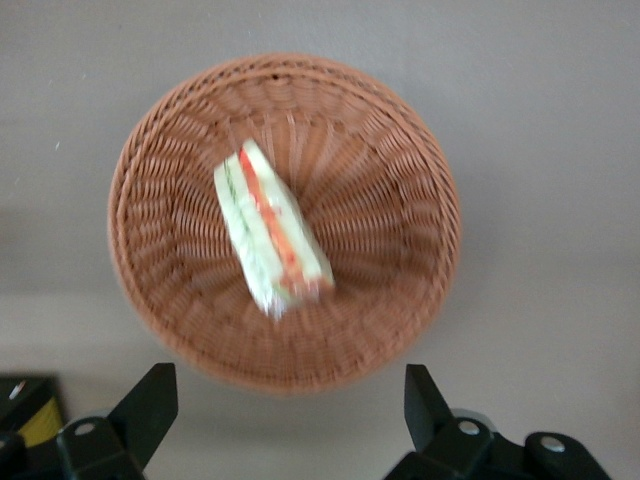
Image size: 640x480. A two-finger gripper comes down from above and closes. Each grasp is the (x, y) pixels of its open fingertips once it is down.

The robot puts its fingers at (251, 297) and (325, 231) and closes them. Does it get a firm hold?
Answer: Yes

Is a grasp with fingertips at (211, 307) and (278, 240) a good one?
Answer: No

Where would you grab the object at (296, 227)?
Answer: [[230, 279], [327, 224]]

